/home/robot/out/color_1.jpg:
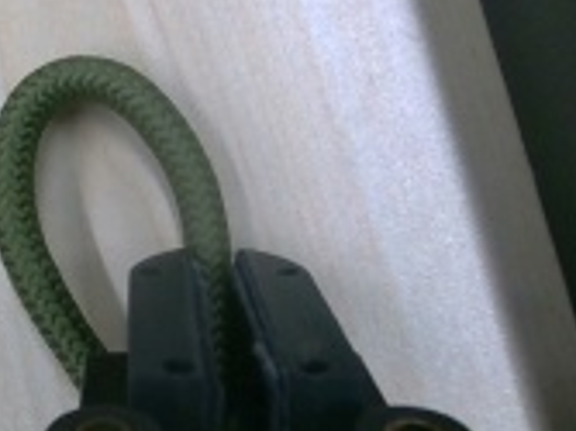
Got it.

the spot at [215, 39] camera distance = 11.6 cm
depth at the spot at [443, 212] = 11.5 cm
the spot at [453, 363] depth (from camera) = 11.3 cm
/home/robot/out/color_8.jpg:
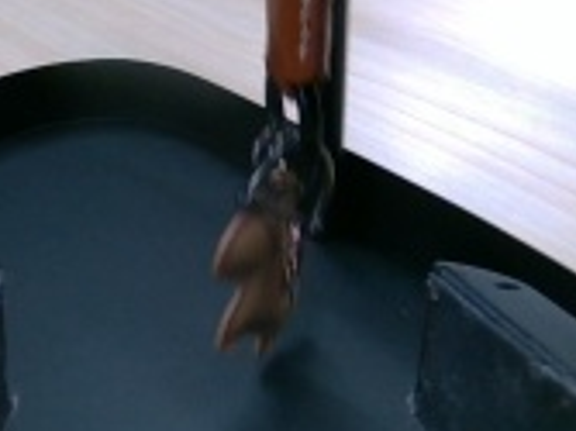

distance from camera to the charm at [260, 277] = 18.5 cm
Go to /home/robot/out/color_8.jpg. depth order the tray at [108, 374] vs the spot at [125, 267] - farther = The spot at [125, 267]
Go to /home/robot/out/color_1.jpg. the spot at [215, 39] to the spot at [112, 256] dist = 3.7 cm
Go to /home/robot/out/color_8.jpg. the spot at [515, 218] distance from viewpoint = 28.1 cm
